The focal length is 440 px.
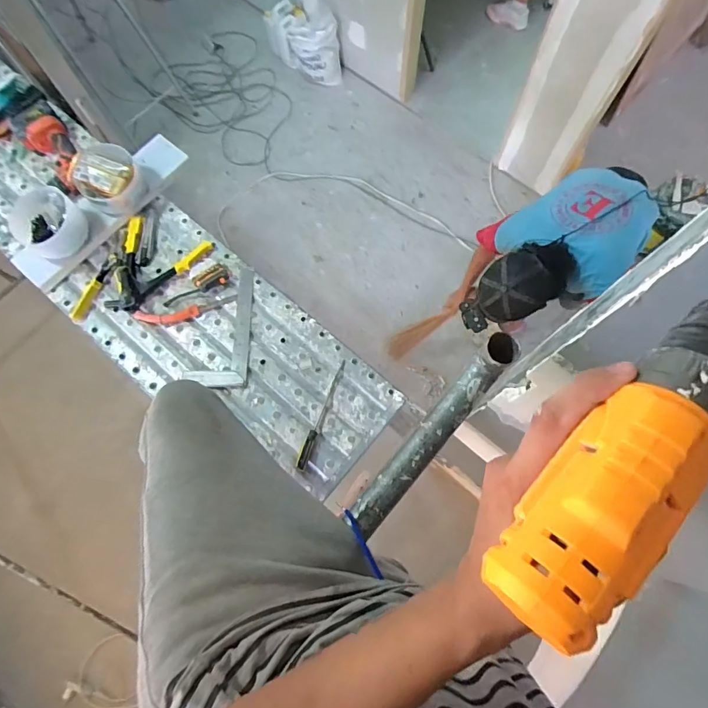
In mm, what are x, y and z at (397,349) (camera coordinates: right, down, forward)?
(216, -21, 2183)

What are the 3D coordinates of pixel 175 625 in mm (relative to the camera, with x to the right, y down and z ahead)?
(-158, 240, 390)

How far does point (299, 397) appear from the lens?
3.216 feet

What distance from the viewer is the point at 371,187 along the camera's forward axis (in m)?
2.66

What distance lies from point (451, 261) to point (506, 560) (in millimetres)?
2295

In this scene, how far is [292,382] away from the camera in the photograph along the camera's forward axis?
99.1 cm

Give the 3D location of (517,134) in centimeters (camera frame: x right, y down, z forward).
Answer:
(86.0, -115.5, 232.9)

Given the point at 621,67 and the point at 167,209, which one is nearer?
the point at 167,209

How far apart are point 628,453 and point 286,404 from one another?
2.759 feet

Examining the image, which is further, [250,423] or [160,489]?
[250,423]

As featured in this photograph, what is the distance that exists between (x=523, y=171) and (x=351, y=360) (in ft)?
6.69

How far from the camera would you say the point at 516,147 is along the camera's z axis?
94.55 inches

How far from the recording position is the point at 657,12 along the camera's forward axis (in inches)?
61.55

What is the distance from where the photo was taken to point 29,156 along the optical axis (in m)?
1.19

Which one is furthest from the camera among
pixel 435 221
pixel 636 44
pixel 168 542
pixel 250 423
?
pixel 435 221

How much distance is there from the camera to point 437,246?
2.42 meters

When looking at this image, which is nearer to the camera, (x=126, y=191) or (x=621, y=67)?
(x=126, y=191)

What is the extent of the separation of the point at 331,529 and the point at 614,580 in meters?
0.38

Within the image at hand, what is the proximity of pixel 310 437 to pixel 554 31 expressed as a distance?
2025 millimetres

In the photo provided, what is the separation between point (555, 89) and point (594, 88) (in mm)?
164

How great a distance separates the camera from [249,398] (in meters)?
0.97

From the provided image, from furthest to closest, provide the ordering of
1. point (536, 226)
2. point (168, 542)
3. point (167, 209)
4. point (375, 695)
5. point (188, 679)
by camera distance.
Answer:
point (536, 226) > point (167, 209) > point (168, 542) > point (188, 679) > point (375, 695)

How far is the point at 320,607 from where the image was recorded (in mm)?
416
